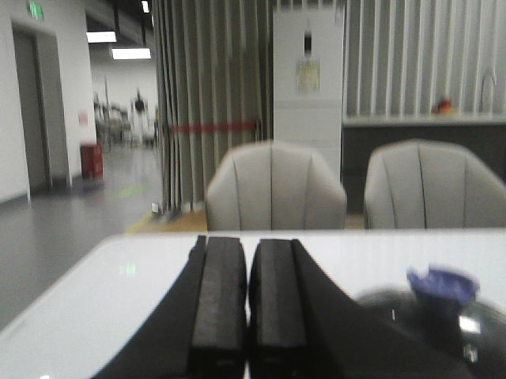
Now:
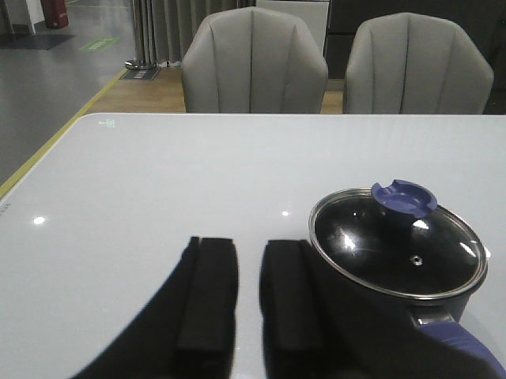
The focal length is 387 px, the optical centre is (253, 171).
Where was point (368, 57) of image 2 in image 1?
[384, 183]
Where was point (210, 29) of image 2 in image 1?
[233, 162]
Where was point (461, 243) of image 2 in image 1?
out of view
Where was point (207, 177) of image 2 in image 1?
hidden
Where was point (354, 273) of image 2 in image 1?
hidden
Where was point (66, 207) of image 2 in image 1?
[82, 324]
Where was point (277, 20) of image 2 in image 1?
[294, 154]
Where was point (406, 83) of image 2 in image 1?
[427, 207]
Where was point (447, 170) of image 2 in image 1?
[488, 282]
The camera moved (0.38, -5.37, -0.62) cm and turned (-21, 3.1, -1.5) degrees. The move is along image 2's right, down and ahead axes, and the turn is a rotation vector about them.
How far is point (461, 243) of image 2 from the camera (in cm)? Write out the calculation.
Same point in image 1: out of view, so can't triangulate
Depth ≈ 39.1 cm
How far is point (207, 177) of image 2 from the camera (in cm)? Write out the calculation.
Same point in image 1: hidden, so can't triangulate
Depth ≈ 66.8 cm
